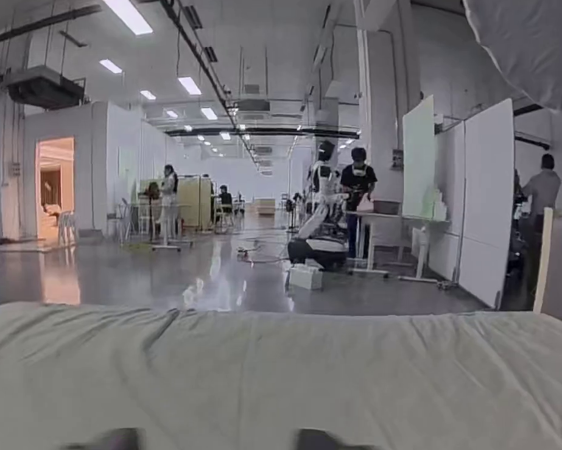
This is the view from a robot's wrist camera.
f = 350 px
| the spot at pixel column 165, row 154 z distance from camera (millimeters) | 7835 |
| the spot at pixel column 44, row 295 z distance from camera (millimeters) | 2690 |
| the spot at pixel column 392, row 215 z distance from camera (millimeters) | 3946 |
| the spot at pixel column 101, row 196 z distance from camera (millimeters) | 6275 |
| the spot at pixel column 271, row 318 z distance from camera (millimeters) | 941 |
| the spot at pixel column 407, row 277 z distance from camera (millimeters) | 3834 |
